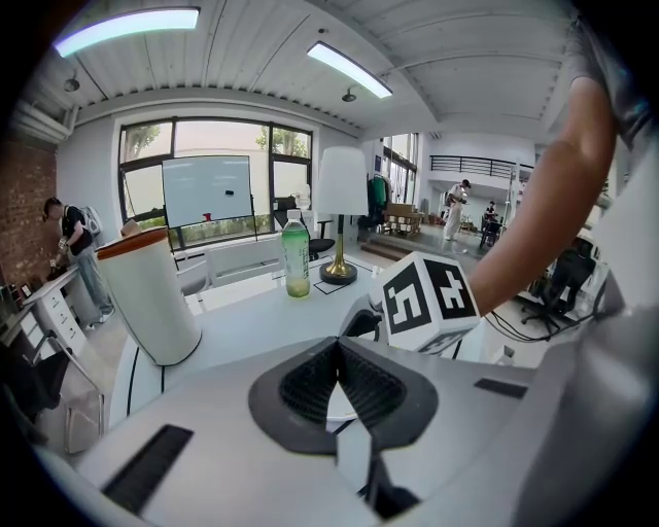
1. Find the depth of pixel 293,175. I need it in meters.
Around 3.01 meters.
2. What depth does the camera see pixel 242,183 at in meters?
I'd estimate 1.94 meters.
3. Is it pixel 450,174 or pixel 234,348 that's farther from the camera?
Farther: pixel 450,174
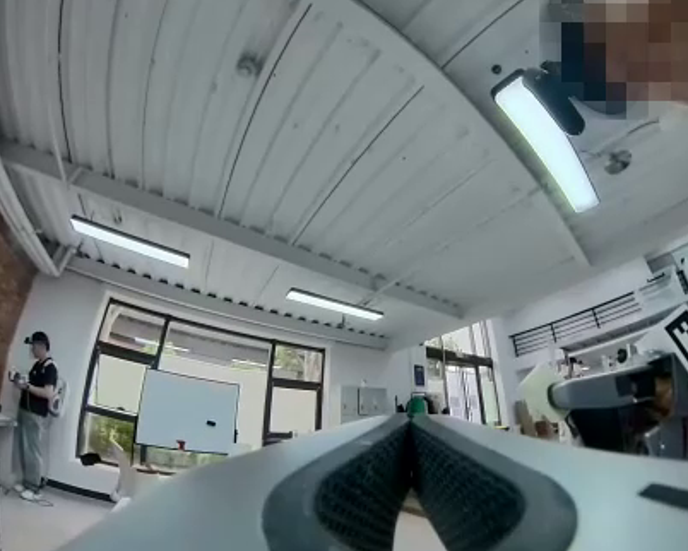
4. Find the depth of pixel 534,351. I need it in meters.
Around 6.96 meters.
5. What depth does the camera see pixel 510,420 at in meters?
I'd estimate 6.25 meters.
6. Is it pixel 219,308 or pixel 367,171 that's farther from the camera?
Farther: pixel 219,308
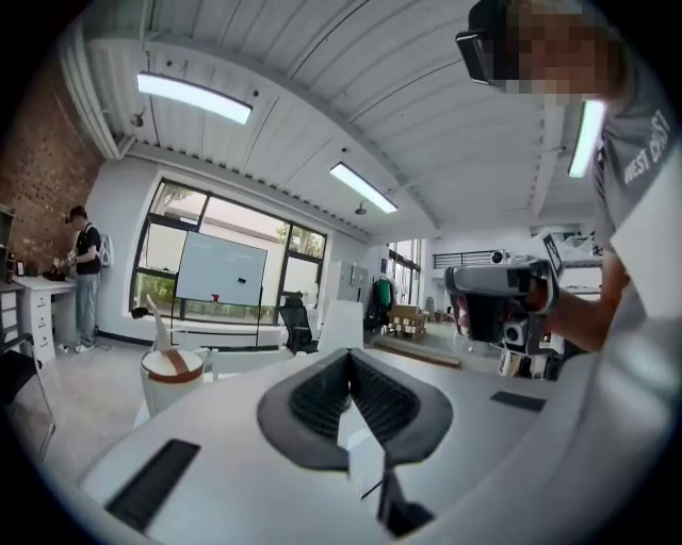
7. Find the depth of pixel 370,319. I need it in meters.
Around 4.04 meters.
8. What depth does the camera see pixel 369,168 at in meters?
I'd estimate 2.02 meters.
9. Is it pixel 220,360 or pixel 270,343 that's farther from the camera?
Farther: pixel 270,343
